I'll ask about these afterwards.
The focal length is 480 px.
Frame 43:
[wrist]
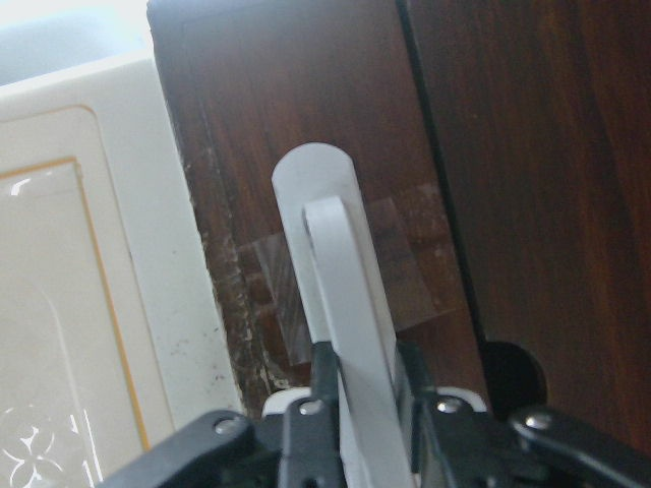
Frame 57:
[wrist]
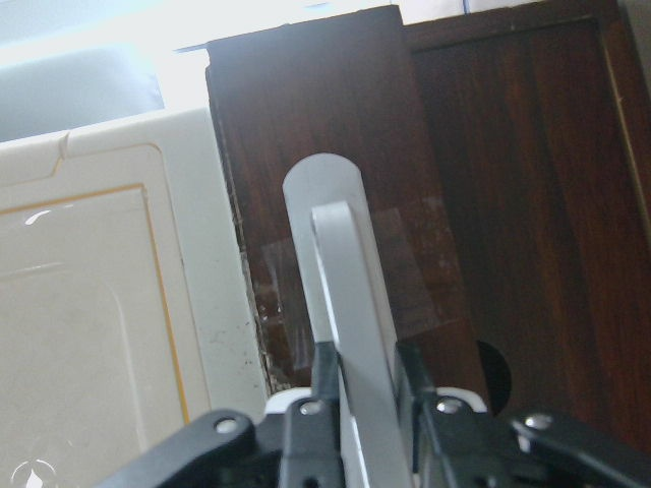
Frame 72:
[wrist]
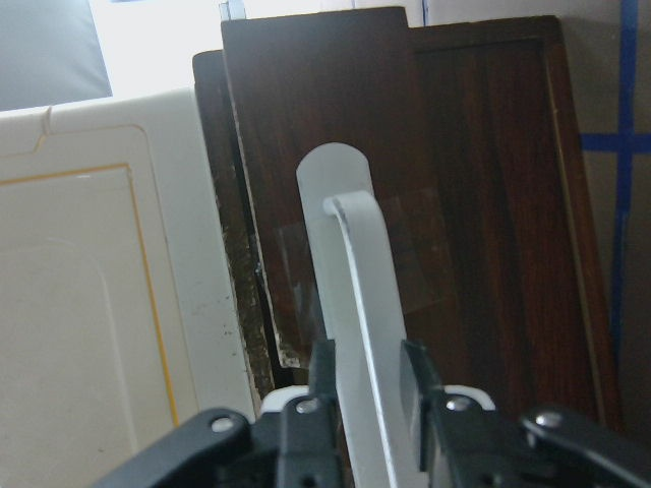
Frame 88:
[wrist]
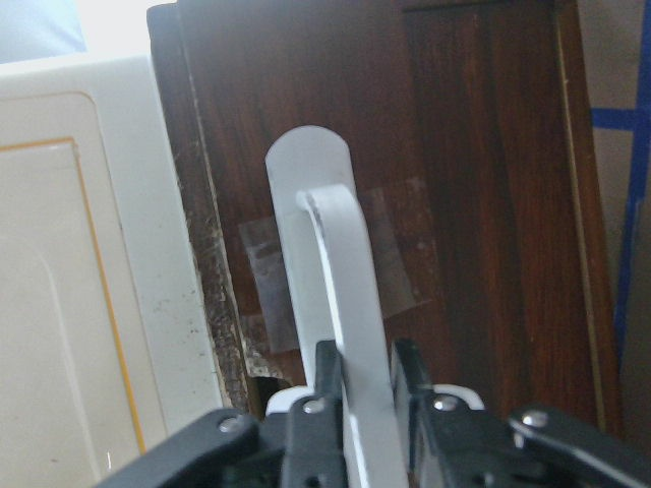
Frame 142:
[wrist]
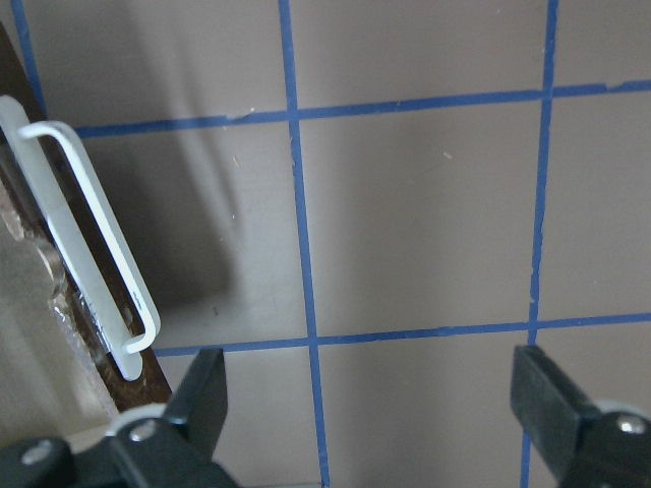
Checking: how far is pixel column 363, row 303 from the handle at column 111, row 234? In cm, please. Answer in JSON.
{"value_cm": 26.9}

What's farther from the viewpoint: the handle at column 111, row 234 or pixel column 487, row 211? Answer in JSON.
{"value": "pixel column 487, row 211"}

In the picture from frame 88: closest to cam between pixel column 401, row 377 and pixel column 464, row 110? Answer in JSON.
{"value": "pixel column 401, row 377"}

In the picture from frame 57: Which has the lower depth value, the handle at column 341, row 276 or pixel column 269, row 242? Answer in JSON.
{"value": "handle at column 341, row 276"}

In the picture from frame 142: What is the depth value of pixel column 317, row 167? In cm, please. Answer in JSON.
{"value_cm": 46.1}

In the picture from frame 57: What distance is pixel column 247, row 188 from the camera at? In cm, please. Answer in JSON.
{"value_cm": 17.8}

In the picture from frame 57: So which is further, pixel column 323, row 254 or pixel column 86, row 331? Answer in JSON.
{"value": "pixel column 86, row 331"}

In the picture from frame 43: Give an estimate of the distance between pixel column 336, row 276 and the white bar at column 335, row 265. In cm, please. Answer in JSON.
{"value_cm": 0.3}

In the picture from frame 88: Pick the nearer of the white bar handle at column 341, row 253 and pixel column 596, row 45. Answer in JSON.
{"value": "white bar handle at column 341, row 253"}

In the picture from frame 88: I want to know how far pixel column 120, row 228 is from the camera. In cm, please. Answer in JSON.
{"value_cm": 21.1}

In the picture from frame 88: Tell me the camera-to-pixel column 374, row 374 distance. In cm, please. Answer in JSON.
{"value_cm": 14.6}

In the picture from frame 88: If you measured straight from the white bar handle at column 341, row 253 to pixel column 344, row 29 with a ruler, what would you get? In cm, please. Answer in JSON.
{"value_cm": 12.0}

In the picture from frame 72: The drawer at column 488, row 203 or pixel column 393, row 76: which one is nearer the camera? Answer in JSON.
{"value": "pixel column 393, row 76"}

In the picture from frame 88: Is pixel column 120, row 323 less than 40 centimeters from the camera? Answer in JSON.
{"value": true}

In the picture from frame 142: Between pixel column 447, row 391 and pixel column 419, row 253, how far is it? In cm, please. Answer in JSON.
{"value_cm": 17.0}

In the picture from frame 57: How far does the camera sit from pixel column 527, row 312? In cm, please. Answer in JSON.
{"value_cm": 22.2}

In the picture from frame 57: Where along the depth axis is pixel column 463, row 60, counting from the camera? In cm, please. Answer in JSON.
{"value_cm": 22.8}

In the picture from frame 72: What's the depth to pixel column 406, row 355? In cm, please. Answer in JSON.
{"value_cm": 13.9}

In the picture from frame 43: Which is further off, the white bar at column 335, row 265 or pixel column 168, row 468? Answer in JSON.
{"value": "white bar at column 335, row 265"}

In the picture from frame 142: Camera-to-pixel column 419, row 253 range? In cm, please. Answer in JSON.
{"value_cm": 48.7}

